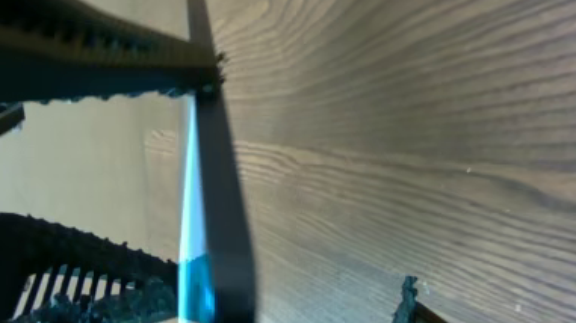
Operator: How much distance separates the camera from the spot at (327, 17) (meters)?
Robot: 0.336m.
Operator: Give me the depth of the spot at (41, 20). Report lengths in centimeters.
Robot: 11.5cm.
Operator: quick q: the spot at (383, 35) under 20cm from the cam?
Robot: No.
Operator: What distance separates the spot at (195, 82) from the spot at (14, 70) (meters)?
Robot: 0.038m.
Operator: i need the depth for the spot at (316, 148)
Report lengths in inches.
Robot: 14.2in.
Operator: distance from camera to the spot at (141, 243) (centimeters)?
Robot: 84.4cm.
